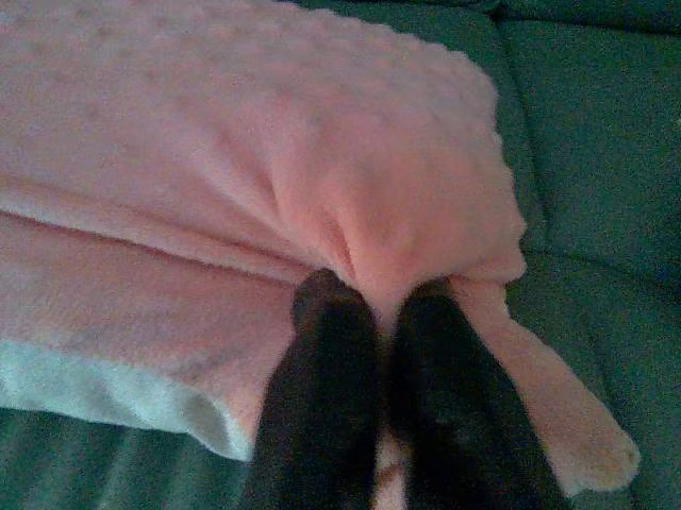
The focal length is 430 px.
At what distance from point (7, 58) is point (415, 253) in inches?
5.81

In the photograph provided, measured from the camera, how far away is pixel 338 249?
0.09 meters

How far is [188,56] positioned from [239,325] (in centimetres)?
9.7

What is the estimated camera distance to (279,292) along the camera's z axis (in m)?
0.10

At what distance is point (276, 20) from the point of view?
17.7 cm

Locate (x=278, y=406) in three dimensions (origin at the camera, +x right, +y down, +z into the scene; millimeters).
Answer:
(-9, 23, 62)

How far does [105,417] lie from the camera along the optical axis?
0.384 feet

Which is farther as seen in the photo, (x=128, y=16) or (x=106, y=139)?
(x=128, y=16)

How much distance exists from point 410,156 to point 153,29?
0.12 meters

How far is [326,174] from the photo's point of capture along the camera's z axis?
94 mm

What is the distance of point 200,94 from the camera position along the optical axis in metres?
0.12

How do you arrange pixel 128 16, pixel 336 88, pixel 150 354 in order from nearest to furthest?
pixel 150 354 → pixel 336 88 → pixel 128 16

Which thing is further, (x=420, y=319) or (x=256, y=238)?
(x=256, y=238)

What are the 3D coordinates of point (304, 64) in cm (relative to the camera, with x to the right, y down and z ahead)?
(-1.2, -6.3, 14.6)

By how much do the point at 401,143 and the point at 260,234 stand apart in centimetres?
4.1

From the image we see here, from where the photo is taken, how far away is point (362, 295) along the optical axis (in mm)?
77

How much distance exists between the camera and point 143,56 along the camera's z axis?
0.14 meters

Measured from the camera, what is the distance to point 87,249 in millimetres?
106

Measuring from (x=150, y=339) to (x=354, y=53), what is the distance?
130mm

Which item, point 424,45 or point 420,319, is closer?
point 420,319

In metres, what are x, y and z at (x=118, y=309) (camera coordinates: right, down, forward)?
(-0.051, 0.014, 0.098)

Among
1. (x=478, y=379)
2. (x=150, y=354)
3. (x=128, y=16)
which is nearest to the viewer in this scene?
(x=478, y=379)

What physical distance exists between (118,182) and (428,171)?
0.258 ft
